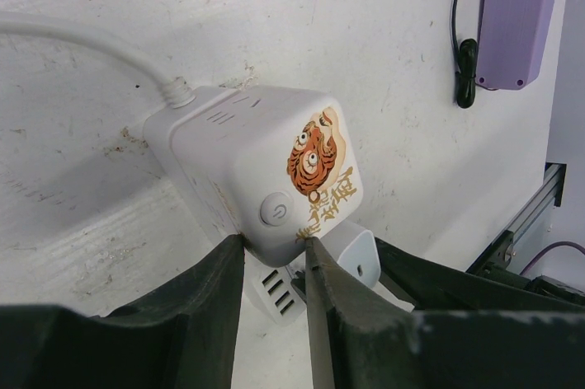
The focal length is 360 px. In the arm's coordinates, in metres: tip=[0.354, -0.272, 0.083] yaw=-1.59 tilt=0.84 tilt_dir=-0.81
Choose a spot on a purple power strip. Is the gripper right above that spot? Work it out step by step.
Purple power strip: at (516, 21)
Spot straight below the gripper: (272, 242)
Gap right in the image ≈ 0.315 m
Gap up in the image ≈ 0.118 m
Image right, in the arm's axes = (cos(yaw), sin(yaw)) = (cos(-1.59), sin(-1.59)) = (-0.019, -1.000)
Image up, in the arm's axes = (-sin(yaw), cos(yaw)) = (1.000, -0.019)
Move = gap right * image right + gap up * image up = 0.315 * (-0.019, -1.000) + 0.118 * (1.000, -0.019) = (0.112, -0.317) m
Target = tip + move = (0.354, -0.272) + (0.112, -0.317) = (0.466, -0.589) m
Length of the move = sqrt(0.112^2 + (-0.317)^2) = 0.336 m
Lined up (within 0.02 m)? 0.336 >= 0.02, so no
